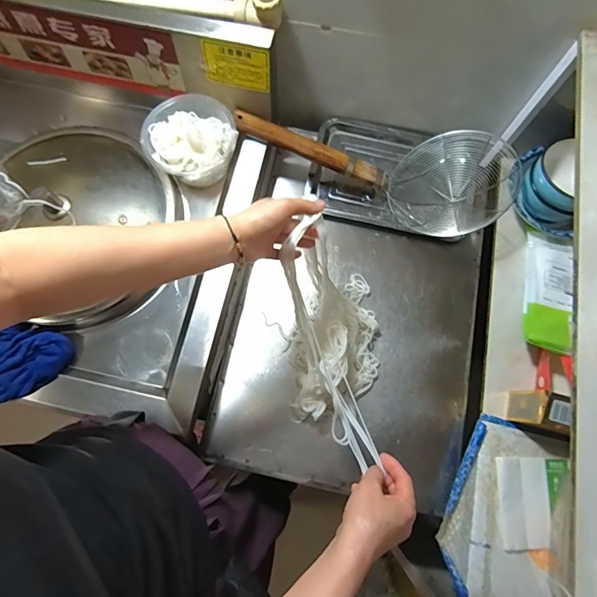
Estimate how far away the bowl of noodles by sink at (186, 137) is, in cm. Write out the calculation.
Edge pixels: (140, 139), (237, 139)
Physical size ≈ 16.0 cm
Apparent size = 237 − 140 = 97 px
Focal length ≈ 390 px
Distance from the camera = focal length × physical size ÷ apparent size = 390 × 16.0 ÷ 97 = 64.3 cm
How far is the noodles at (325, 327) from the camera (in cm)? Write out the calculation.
Edge pixels: (320, 213), (339, 444)
Physical size ≈ 33.0 cm
Apparent size = √((339 − 320)² + (444 − 213)²) = 232 px
Distance from the camera = focal length × physical size ÷ apparent size = 390 × 33.0 ÷ 232 = 55.5 cm
